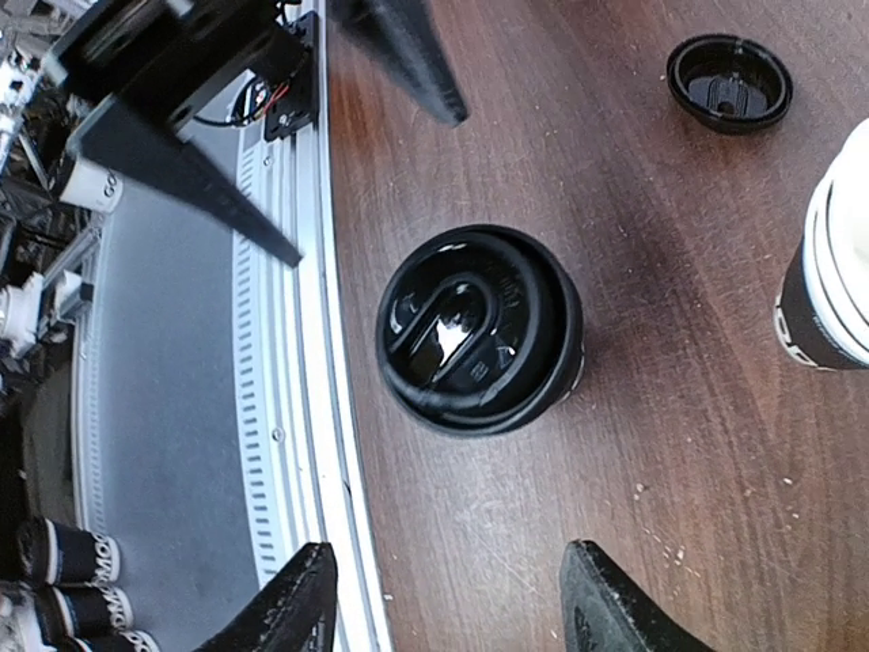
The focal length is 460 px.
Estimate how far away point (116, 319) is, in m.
0.534
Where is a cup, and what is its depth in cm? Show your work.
Pixel: (478, 328)
Opposite edges: (394, 395), (562, 269)
Size in the image = √((562 - 394)² + (395 - 269)²) = 210 px
Physical size ≈ 8.0 cm
Depth = focal length · physical size / size in the image = 460 · 8.0 / 210 = 17.5 cm
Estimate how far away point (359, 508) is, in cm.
31.4
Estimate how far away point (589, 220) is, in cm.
28.4
